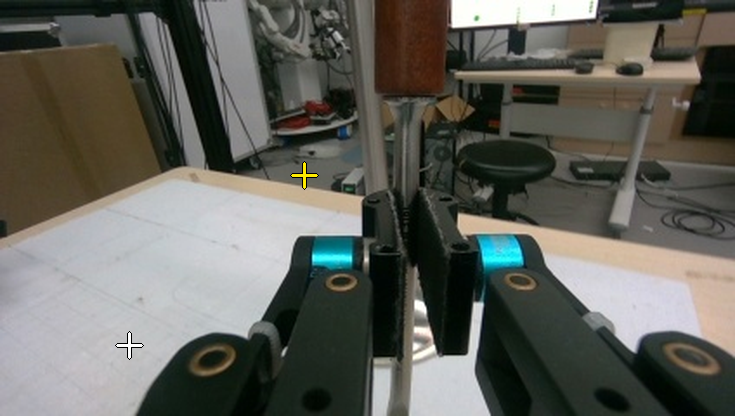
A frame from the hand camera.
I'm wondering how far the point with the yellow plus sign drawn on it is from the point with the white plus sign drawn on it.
approximately 2.23m
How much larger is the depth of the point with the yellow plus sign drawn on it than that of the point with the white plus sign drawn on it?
approximately 2.20m
